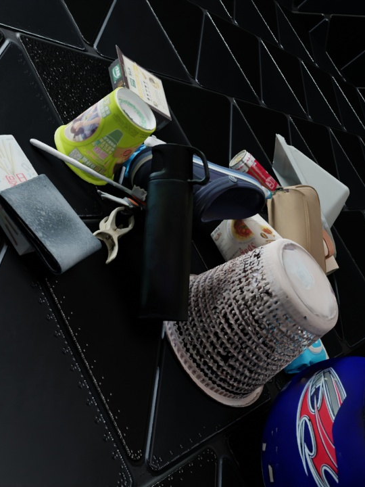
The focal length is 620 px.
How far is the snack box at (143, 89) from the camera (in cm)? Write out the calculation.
Edge pixels: (111, 63), (171, 118)
Actual size across the view ~ 15.2 cm
Size in pixels = sqrt((171 - 111)**2 + (118 - 63)**2) = 81 px
Distance from the camera = focal length * actual size / size in pixels = 620 * 15.2 / 81 = 116.3 cm
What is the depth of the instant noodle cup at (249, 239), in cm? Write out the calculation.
Edge pixels: (215, 245), (268, 222)
Actual size across the view ~ 10.4 cm
Size in pixels = sqrt((268 - 215)**2 + (245 - 222)**2) = 58 px
Distance from the camera = focal length * actual size / size in pixels = 620 * 10.4 / 58 = 111.2 cm
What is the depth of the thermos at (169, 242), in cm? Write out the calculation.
Edge pixels: (183, 145), (157, 318)
Actual size across the view ~ 24.2 cm
Size in pixels = sqrt((183 - 157)**2 + (318 - 145)**2) = 175 px
Distance from the camera = focal length * actual size / size in pixels = 620 * 24.2 / 175 = 85.7 cm
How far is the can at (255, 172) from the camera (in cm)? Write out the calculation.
Edge pixels: (234, 156), (275, 192)
Actual size across the view ~ 12.4 cm
Size in pixels = sqrt((275 - 234)**2 + (192 - 156)**2) = 55 px
Distance from the camera = focal length * actual size / size in pixels = 620 * 12.4 / 55 = 139.8 cm
